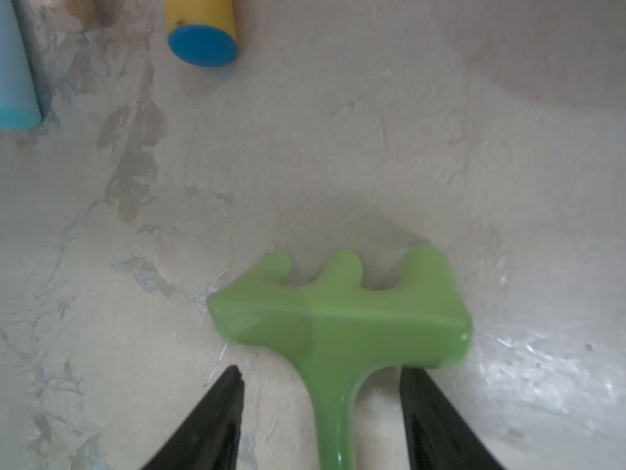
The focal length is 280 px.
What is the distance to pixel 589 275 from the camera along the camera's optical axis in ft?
0.26

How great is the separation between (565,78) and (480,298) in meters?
0.07

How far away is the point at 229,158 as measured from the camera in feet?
0.39

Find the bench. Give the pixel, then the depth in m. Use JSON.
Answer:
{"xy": [370, 155], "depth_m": 0.098}

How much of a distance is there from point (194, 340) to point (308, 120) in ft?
0.36

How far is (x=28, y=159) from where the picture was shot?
0.17m

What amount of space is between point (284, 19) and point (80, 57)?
0.373 ft

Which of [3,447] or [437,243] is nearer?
[437,243]

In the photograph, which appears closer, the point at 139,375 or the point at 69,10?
the point at 69,10

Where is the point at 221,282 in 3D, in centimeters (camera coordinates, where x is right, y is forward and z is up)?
(-4.1, 12.7, -2.0)

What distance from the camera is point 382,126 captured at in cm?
9.5

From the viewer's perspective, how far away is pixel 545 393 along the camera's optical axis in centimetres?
8.8

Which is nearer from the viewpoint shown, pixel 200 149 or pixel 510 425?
pixel 510 425

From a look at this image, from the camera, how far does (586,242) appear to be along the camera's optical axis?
0.260ft

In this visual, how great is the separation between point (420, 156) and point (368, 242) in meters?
0.03

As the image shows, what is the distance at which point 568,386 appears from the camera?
86 millimetres

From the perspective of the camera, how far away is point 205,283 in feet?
0.42

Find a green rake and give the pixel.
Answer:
[338, 321]

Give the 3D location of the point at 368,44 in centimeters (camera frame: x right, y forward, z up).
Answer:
(2.0, 9.5, 6.3)
